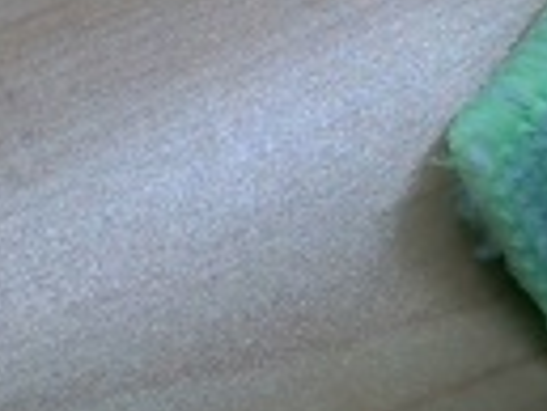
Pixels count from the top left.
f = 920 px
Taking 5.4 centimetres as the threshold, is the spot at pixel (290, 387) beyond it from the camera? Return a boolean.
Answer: True
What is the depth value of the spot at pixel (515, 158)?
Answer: 9.6 centimetres
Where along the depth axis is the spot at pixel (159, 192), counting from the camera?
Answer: 9.9 centimetres
